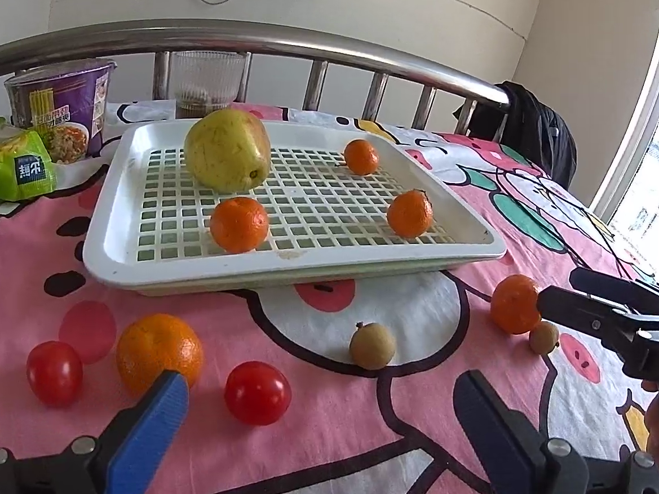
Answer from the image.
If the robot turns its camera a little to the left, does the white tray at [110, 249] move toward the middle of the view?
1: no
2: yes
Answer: 2
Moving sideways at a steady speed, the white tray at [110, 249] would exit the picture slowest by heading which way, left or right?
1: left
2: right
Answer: 2
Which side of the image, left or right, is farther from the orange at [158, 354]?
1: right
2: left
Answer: 1
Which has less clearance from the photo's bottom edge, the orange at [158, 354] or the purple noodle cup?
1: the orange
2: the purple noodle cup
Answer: 1
